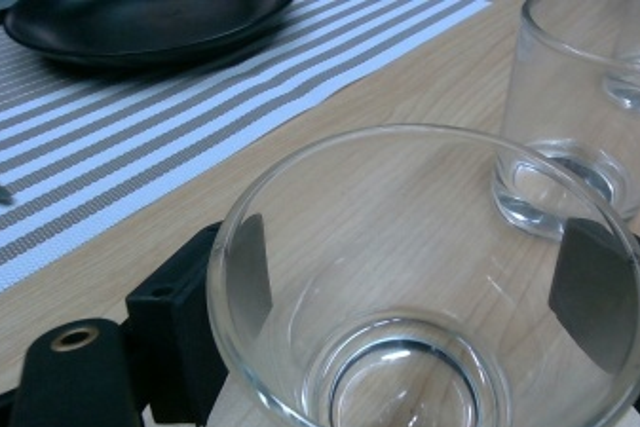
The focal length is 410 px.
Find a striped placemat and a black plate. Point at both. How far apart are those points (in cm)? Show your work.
Striped placemat: at (158, 124), depth ≈ 24.7 cm
Black plate: at (141, 29), depth ≈ 32.7 cm
Gap across the image ≈ 11.1 cm
Depth gap = 32.7 - 24.7 = 8.0 cm
Total distance = √(gap across the image² + depth gap²) = √(11.1² + 8.0²) = 13.7 cm
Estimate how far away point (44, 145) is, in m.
0.234
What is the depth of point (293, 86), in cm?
27.5
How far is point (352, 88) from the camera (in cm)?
27.2
